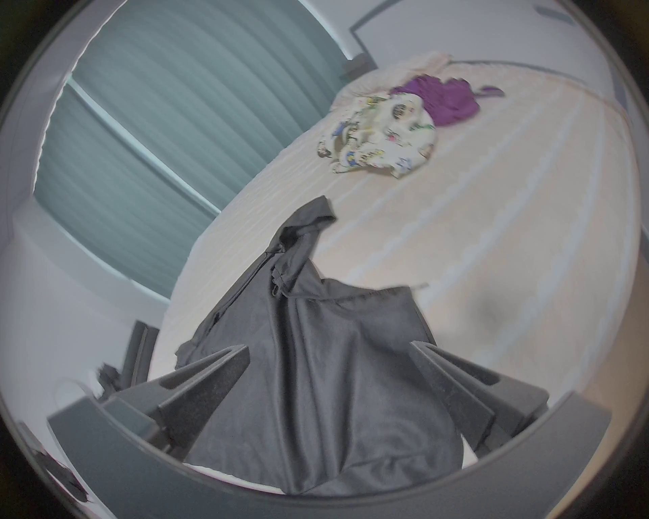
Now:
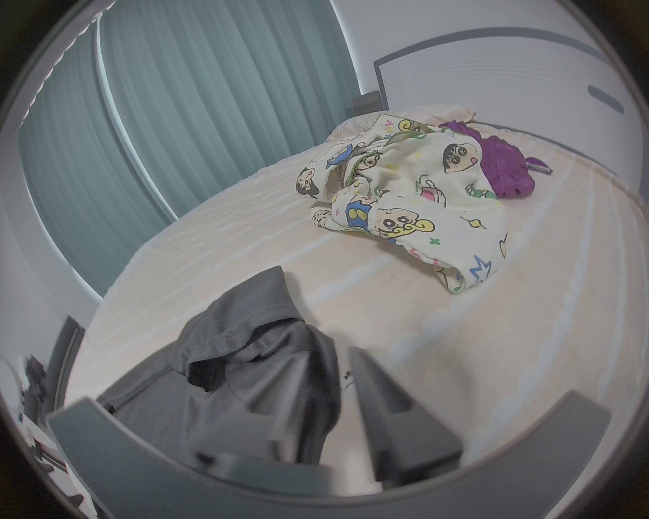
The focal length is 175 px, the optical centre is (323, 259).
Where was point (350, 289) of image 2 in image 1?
[354, 192]
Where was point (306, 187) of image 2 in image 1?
[323, 152]
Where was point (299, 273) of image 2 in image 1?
[329, 195]
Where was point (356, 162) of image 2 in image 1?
[347, 131]
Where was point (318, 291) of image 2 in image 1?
[340, 198]
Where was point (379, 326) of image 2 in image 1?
[366, 199]
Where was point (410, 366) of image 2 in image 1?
[379, 207]
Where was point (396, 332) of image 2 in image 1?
[374, 199]
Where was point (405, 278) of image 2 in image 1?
[378, 180]
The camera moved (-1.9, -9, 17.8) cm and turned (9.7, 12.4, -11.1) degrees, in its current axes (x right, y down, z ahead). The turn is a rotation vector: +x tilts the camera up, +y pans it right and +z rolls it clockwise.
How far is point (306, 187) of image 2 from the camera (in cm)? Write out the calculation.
Match in image 1: (323, 152)
Lens distortion: too large to triangulate
Estimated depth ≈ 24.0 cm
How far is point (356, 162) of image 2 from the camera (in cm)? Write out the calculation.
Match in image 1: (347, 131)
Lens distortion: too large to triangulate
Estimated depth ≈ 19.9 cm
